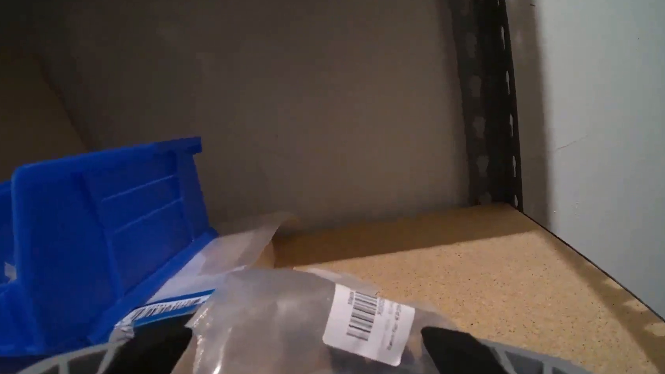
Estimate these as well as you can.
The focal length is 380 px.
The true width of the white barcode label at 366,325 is 1.1 inches.
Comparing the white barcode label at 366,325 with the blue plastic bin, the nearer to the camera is the white barcode label.
